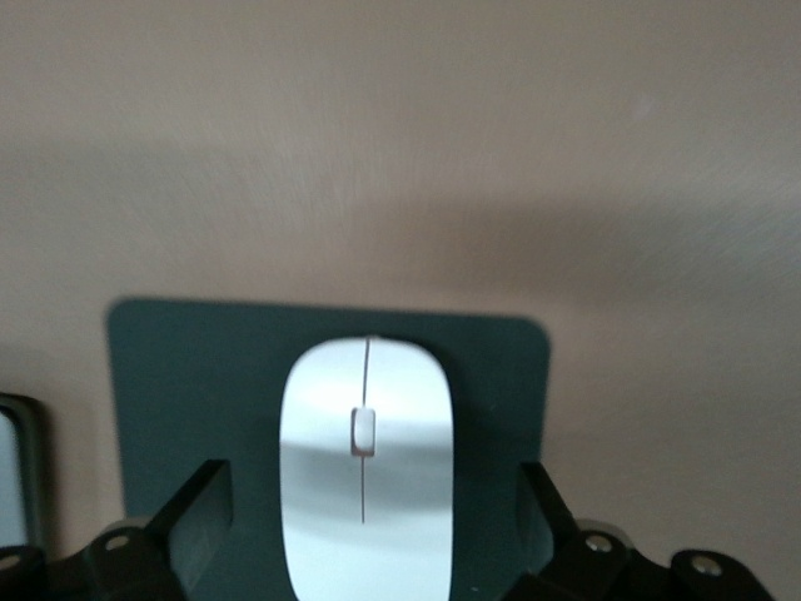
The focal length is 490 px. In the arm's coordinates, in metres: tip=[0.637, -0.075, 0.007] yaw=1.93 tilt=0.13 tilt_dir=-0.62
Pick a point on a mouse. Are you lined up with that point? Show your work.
Mouse: at (364, 470)
Spot straight below the gripper: (374, 489)
Offset right in the image ≈ -0.001 m
Offset up in the image ≈ 0.011 m
Image right, in the arm's axes = (cos(yaw), sin(yaw)) = (cos(1.93), sin(1.93)) = (-0.352, 0.936)
Image up, in the arm's axes = (-sin(yaw), cos(yaw)) = (-0.936, -0.352)
Move = offset right · image right + offset up · image up = -0.001 · (-0.352, 0.936) + 0.011 · (-0.936, -0.352) = (-0.010, -0.005) m
New position = tip + move = (0.637, -0.075) + (-0.010, -0.005) = (0.627, -0.080) m
Distance to move = √((-0.010)² + (-0.005)²) = 0.011 m
Lined up (within 0.02 m)? 0.011 < 0.02, so yes
